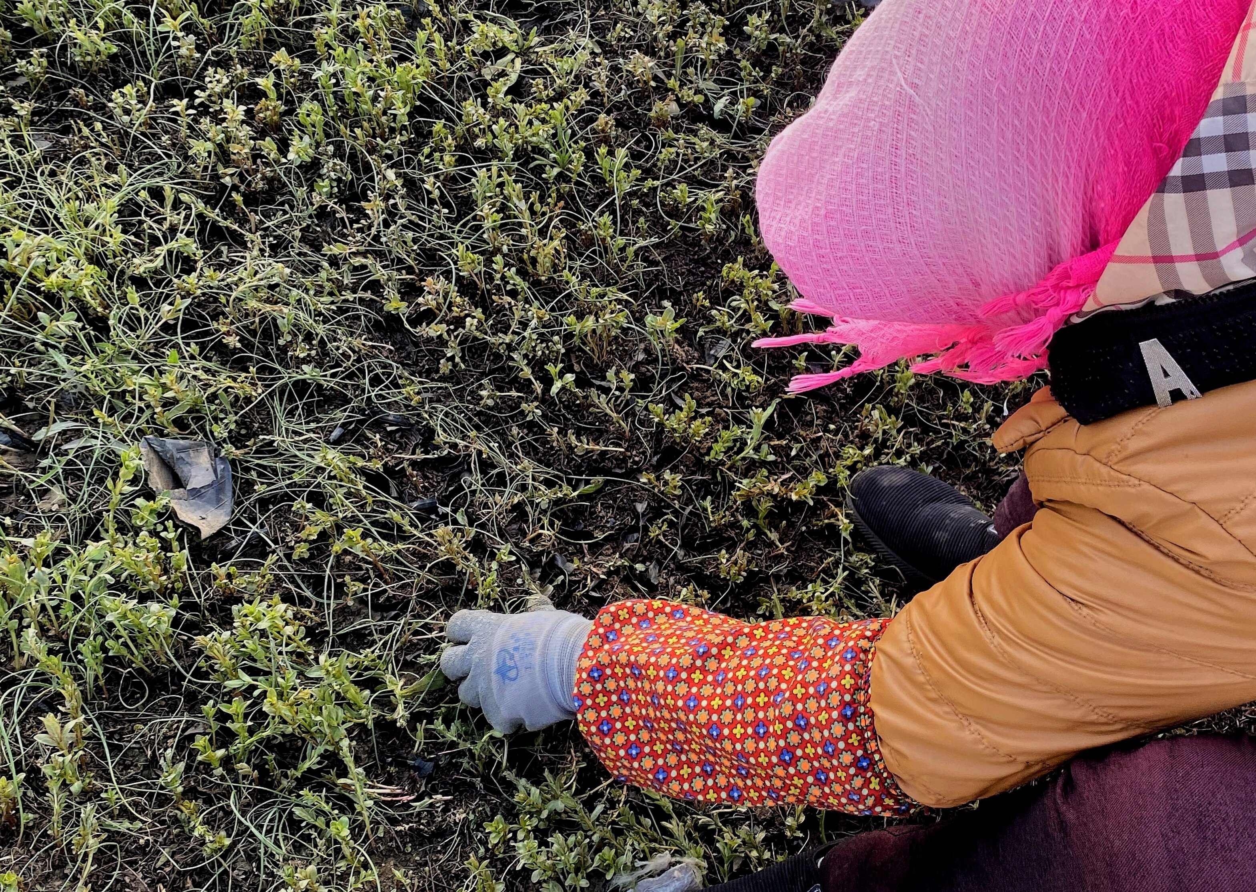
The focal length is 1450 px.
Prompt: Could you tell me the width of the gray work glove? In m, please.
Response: That'd be about 0.11 m.

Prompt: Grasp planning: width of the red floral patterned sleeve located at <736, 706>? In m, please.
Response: Around 0.15 m, I'd say.

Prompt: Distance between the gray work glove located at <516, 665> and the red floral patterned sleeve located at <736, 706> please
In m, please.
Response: Estimated: 0.21 m.

